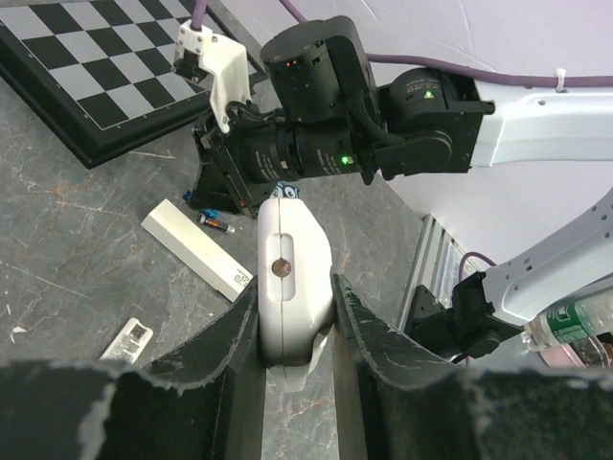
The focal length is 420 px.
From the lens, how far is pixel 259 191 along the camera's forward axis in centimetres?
38.9

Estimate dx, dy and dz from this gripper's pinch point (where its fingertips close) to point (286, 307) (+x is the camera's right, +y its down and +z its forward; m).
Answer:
(-0.003, 0.002, -0.039)

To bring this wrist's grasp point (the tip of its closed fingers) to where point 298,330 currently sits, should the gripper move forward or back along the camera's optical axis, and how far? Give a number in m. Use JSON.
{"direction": "back", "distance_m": 0.039}

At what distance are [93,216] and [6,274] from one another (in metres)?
0.088

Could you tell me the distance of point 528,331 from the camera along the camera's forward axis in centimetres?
82.7

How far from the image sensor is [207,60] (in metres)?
0.317

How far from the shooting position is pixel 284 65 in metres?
0.281

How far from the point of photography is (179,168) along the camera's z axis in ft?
1.549

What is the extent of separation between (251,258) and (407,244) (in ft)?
1.129

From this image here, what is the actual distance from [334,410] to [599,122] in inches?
14.31

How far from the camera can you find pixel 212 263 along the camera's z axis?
0.409 metres

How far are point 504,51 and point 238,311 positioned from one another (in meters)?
0.686

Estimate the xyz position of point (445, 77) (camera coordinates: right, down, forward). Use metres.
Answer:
(0.107, -0.118, 0.318)

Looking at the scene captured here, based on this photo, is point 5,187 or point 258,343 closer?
point 258,343

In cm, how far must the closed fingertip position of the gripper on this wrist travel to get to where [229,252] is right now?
32.3

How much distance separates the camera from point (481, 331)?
51.1 centimetres

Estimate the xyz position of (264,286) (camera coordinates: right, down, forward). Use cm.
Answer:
(-1.1, 1.5, 11.4)

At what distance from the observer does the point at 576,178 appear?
70.1cm

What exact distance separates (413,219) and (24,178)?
2.032 ft

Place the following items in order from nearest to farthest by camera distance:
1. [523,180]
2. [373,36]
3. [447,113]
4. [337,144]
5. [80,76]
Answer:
[447,113], [337,144], [80,76], [373,36], [523,180]

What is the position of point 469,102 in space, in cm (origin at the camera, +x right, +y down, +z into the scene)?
(11.8, -9.2, 29.8)

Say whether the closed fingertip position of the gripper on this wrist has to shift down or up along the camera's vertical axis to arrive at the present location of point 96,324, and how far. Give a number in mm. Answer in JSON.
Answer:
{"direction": "down", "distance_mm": 58}

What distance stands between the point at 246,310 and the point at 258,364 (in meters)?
0.014

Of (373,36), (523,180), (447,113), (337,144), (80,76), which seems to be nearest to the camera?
(447,113)

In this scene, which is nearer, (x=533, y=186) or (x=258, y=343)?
(x=258, y=343)

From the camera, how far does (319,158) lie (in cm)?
34.0

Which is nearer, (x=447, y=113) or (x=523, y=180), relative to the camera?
(x=447, y=113)
